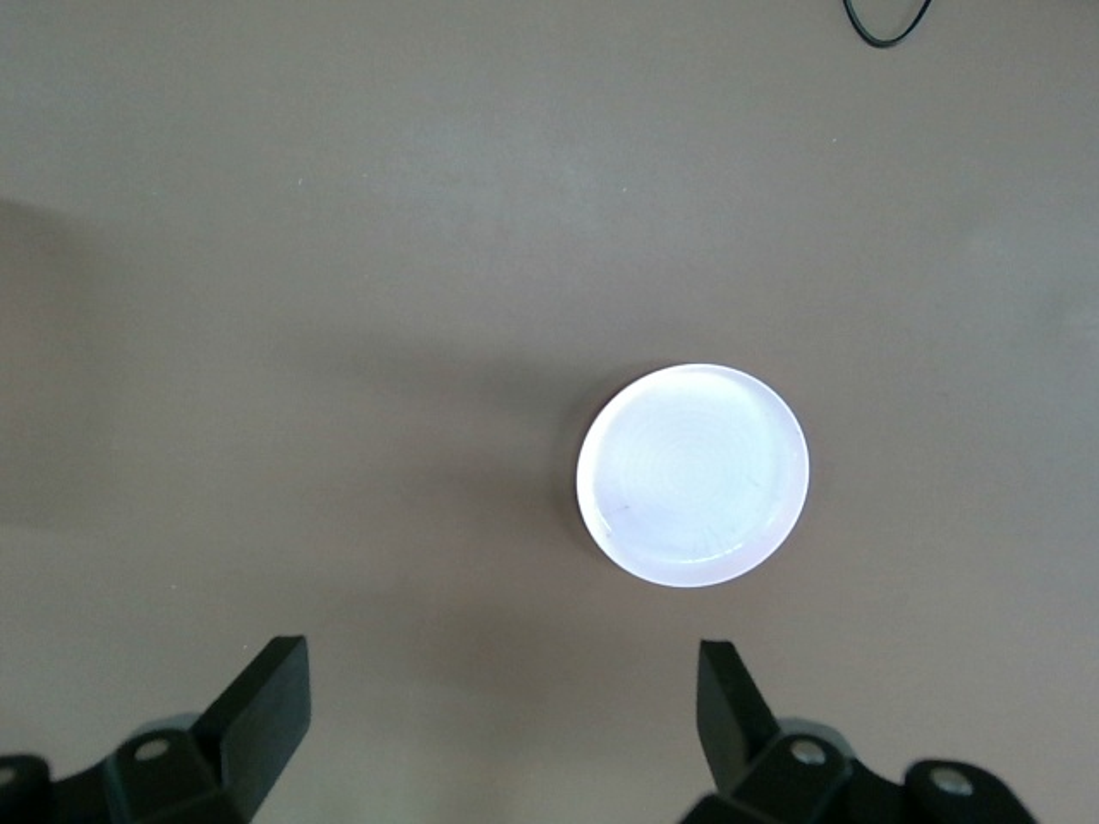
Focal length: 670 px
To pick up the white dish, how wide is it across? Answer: 18.2 centimetres
